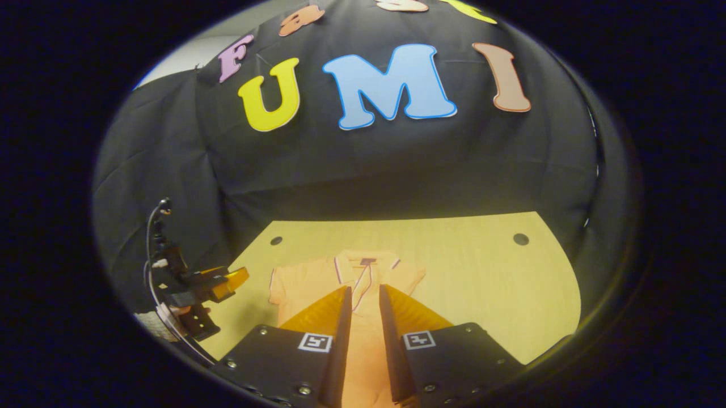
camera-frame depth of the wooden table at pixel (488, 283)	31 centimeters
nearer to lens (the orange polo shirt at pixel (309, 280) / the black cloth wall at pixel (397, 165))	the orange polo shirt
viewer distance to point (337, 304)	12 centimeters
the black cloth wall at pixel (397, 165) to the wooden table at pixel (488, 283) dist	45 centimeters
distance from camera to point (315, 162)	60 centimeters
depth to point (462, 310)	28 centimeters
